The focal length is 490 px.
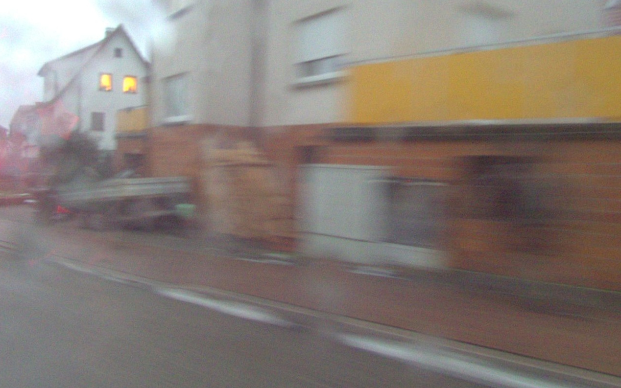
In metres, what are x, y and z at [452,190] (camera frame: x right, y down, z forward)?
(1.77, -0.05, 6.52)

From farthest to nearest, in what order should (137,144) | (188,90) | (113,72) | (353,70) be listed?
(113,72) → (137,144) → (188,90) → (353,70)

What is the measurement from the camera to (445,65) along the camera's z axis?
21.9 ft

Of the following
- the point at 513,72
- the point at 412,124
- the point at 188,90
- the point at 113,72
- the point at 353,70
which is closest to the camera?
the point at 513,72

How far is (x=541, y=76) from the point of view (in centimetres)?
608

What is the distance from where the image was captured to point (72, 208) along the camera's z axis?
11736mm

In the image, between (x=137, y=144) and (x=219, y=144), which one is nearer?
(x=219, y=144)

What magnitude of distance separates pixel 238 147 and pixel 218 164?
3.43 feet

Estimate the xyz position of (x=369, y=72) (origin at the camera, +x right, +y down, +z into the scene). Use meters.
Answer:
(0.86, -1.76, 7.35)

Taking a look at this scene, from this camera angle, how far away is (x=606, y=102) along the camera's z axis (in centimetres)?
575

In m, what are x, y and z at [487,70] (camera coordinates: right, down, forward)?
(2.19, -1.52, 6.39)

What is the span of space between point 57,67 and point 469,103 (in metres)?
27.9

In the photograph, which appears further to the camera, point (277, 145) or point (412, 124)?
point (277, 145)

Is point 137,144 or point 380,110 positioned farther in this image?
point 137,144

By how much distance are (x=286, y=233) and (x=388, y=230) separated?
2.15 meters

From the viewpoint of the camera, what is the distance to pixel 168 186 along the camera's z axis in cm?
1055

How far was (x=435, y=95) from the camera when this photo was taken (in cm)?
678

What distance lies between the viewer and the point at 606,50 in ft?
18.7

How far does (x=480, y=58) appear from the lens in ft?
21.1

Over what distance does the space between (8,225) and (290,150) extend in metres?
7.57

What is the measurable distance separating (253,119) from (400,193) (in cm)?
586

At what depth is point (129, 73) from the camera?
27.9 meters

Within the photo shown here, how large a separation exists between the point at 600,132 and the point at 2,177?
25883 millimetres
